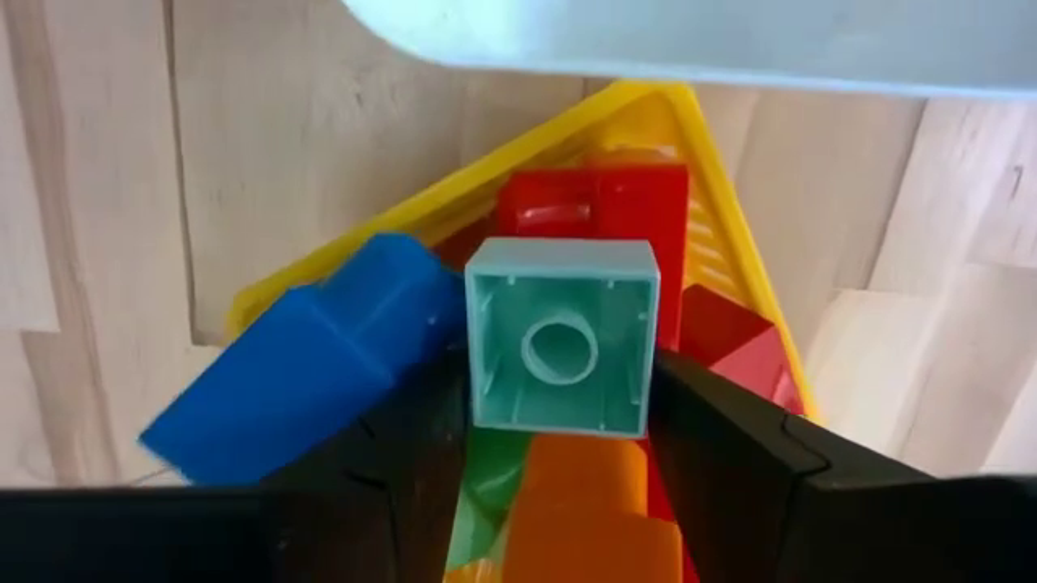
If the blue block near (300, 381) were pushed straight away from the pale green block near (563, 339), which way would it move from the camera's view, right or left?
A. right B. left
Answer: B
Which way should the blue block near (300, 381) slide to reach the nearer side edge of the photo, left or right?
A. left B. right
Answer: A
